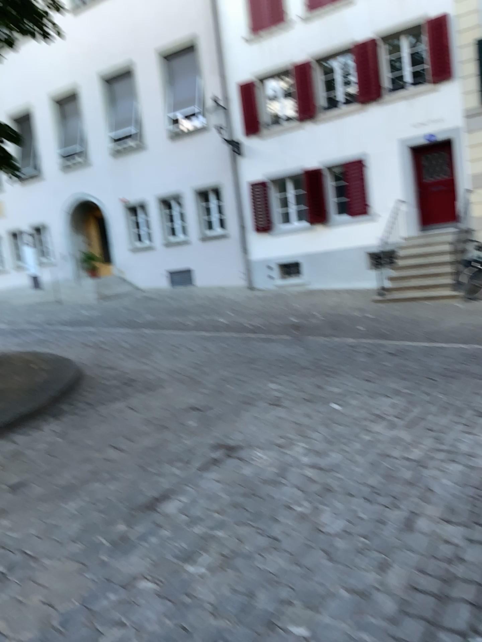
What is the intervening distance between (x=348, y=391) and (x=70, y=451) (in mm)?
2502

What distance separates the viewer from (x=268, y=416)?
4355 millimetres

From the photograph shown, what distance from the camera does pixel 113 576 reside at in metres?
2.23

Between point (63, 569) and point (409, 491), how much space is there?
5.77 ft

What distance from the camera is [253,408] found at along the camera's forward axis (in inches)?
181

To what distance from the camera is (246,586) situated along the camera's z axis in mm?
2119

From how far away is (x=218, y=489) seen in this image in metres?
3.03

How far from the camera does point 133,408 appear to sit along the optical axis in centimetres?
476

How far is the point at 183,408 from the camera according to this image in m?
4.69

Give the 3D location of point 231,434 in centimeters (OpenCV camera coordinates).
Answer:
(-7, 89, 397)

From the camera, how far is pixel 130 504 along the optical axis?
2.89 meters

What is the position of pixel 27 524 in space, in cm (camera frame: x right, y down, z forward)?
(-109, 108, 276)

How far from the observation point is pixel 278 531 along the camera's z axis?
252 cm

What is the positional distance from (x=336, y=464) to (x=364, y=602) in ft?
4.37

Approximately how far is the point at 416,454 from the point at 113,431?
2233 millimetres

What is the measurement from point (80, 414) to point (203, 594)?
289 cm

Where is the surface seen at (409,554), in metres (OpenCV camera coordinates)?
(0.71, 1.01, 2.27)
